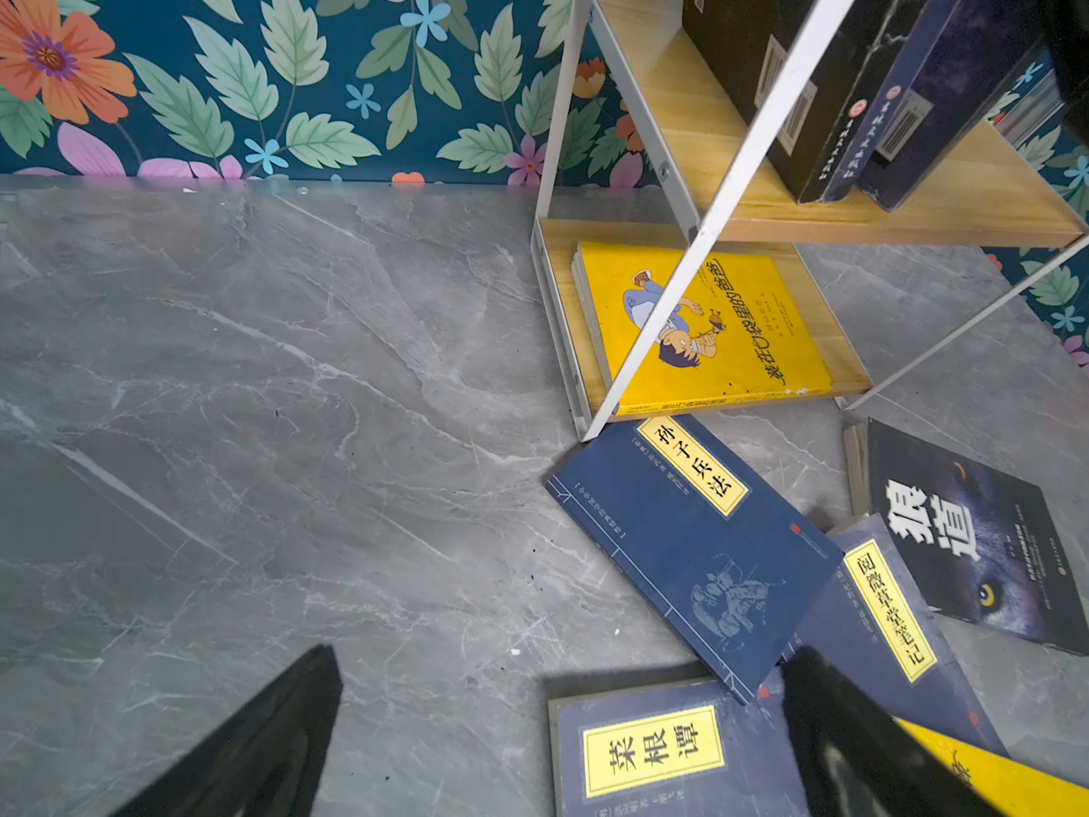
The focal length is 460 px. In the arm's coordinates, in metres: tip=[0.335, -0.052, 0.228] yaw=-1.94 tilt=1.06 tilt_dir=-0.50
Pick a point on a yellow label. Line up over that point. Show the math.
Yellow label: at (661, 747)
Where the gripper would land: (486, 709)
Gap right in the image ≈ 0.106 m
Gap up in the image ≈ -0.018 m
Image right, in the arm's axes = (cos(yaw), sin(yaw)) = (cos(-1.94), sin(-1.94)) = (-0.361, -0.933)
Image up, in the arm's axes = (-sin(yaw), cos(yaw)) = (0.933, -0.361)
Move = gap right * image right + gap up * image up = 0.106 * (-0.361, -0.933) + (-0.018) * (0.933, -0.361) = (-0.055, -0.092) m
Goal = tip + move = (0.335, -0.052) + (-0.055, -0.092) = (0.280, -0.144) m
Length of the move = sqrt((-0.055)^2 + (-0.092)^2) = 0.107 m
Already lined up (within 0.02 m)? 0.107 >= 0.02, so no
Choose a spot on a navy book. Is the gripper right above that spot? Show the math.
Navy book: at (724, 557)
Where the gripper would land: (486, 709)
Gap right in the image ≈ 0.161 m
Gap up in the image ≈ 0.088 m
Image right, in the arm's axes = (cos(yaw), sin(yaw)) = (cos(-1.94), sin(-1.94)) = (-0.361, -0.933)
Image up, in the arm's axes = (-sin(yaw), cos(yaw)) = (0.933, -0.361)
Move = gap right * image right + gap up * image up = 0.161 * (-0.361, -0.933) + 0.088 * (0.933, -0.361) = (0.024, -0.182) m
Goal = tip + move = (0.335, -0.052) + (0.024, -0.182) = (0.359, -0.234) m
Length of the move = sqrt(0.024^2 + (-0.182)^2) = 0.184 m
Lined up (within 0.02 m)? 0.184 >= 0.02, so no
